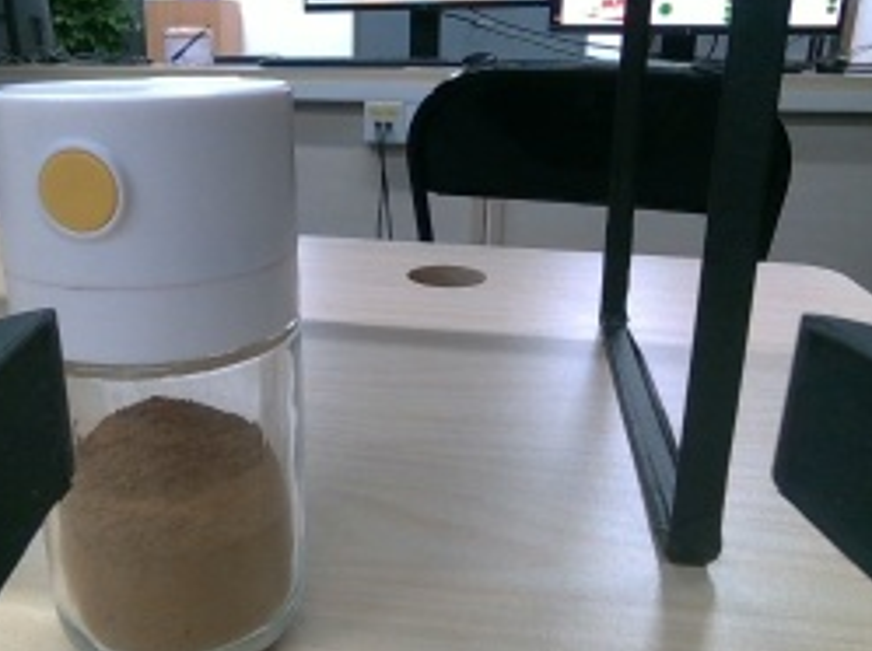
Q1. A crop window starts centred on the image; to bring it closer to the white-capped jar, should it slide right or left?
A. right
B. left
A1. B.

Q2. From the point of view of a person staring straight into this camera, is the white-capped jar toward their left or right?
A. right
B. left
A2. A.

